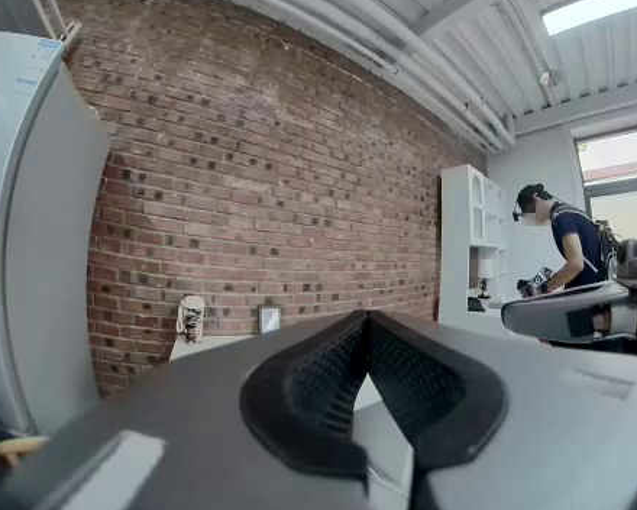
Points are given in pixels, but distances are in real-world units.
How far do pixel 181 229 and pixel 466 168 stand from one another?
71.37 inches

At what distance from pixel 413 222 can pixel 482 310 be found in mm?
831

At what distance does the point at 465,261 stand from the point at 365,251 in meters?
0.78

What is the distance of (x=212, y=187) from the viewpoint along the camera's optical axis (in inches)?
35.28

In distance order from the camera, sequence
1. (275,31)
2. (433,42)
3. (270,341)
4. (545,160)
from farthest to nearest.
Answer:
1. (545,160)
2. (433,42)
3. (275,31)
4. (270,341)

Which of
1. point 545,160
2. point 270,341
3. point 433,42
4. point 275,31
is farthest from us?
point 545,160

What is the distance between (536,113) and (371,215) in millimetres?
2432

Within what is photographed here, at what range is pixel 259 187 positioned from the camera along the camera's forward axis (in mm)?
986

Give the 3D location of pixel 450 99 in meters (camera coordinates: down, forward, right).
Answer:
(-1.233, 1.261, 1.037)

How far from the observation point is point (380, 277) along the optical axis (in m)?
1.35

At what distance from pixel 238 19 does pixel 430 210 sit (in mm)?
1844

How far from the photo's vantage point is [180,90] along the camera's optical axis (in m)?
0.76

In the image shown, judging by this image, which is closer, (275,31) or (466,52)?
(275,31)

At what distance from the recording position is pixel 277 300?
3.521 ft

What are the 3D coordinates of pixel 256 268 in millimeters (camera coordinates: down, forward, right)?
(66, 1019, -278)

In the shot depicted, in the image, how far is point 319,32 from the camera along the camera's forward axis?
0.96 meters

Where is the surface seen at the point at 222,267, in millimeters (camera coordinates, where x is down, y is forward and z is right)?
(61, 952, -414)

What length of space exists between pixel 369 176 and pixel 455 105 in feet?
3.60

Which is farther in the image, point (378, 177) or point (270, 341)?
point (378, 177)

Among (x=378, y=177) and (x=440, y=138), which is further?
(x=440, y=138)

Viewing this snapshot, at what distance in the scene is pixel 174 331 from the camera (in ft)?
2.89

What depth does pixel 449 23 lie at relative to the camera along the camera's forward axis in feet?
2.37

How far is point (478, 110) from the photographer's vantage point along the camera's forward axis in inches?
56.14
